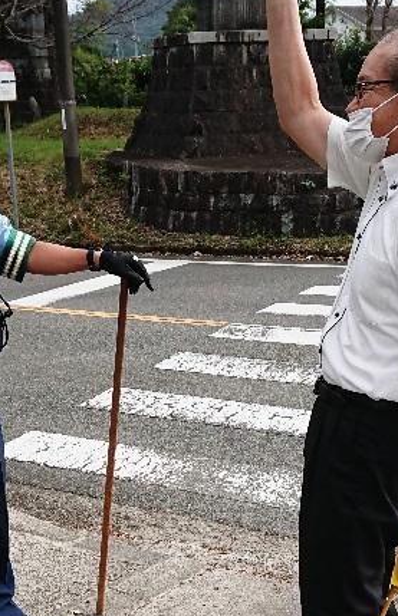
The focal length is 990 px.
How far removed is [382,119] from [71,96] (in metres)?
15.5

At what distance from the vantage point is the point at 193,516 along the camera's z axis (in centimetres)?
531

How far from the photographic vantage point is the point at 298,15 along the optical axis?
308 centimetres

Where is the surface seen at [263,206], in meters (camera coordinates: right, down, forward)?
(0.95, -1.50, 14.77)

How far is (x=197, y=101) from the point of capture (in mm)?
16329

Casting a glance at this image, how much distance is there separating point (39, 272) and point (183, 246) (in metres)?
10.9

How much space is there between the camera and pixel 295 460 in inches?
240

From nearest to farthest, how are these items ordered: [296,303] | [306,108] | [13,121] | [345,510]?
[345,510] < [306,108] < [296,303] < [13,121]

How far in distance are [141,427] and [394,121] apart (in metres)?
4.49

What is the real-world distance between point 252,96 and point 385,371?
47.1 feet

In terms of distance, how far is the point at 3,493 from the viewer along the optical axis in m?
3.70

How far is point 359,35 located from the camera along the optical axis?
32.9m

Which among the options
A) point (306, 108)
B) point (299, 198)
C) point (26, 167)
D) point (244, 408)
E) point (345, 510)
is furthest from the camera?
point (26, 167)

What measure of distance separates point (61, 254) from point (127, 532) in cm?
190

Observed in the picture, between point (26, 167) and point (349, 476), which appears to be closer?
point (349, 476)

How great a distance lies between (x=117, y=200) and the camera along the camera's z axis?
17.4m

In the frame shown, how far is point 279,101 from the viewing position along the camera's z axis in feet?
10.1

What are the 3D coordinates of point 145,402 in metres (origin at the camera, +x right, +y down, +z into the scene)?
(-0.39, 0.69, 7.18)

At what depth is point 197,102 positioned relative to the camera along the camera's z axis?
16328 mm

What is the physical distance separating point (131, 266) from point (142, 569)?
1647 millimetres

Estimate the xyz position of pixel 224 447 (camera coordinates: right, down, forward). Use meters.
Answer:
(0.17, 0.90, 6.34)

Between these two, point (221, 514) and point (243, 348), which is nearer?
point (221, 514)

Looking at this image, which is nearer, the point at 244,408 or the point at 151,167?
the point at 244,408
